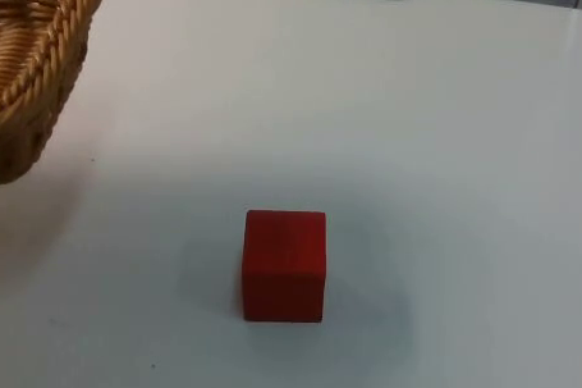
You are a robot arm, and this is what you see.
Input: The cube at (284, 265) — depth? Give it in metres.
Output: From the lens, the cube at (284, 265) is about 0.446 m away.
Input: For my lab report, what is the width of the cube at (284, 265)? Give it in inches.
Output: Measured across, the cube at (284, 265) comes to 1.9 in.
